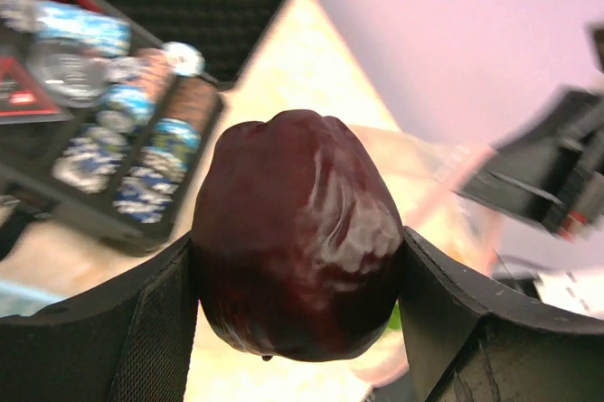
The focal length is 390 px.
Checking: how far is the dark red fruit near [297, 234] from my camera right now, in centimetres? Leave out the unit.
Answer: 10.8
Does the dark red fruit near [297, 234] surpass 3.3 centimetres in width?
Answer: Yes
